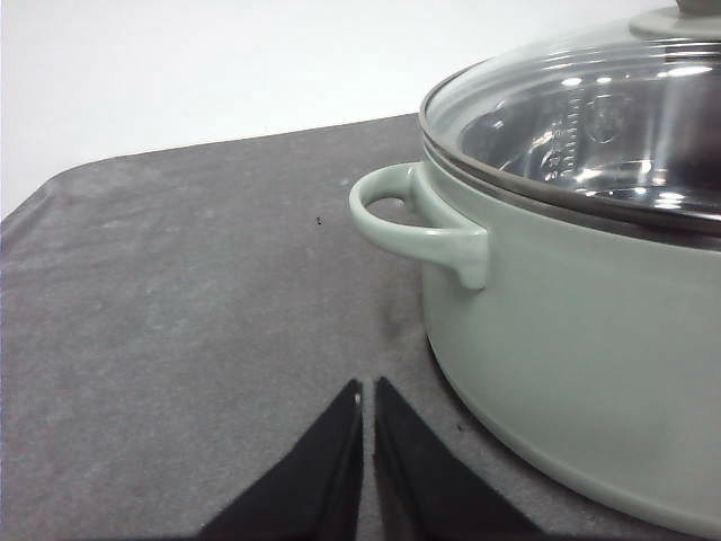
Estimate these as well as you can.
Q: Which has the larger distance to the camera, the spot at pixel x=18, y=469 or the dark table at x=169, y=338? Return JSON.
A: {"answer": "dark table at x=169, y=338"}
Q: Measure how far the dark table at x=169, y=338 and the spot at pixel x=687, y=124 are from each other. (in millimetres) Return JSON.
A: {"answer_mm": 359}
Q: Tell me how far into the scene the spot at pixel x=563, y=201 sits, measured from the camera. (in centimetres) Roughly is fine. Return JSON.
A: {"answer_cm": 15}
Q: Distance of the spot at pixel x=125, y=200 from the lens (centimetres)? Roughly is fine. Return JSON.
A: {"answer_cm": 58}
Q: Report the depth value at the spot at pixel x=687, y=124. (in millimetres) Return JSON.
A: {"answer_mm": 311}
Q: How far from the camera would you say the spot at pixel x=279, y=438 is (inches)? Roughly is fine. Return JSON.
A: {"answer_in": 11}
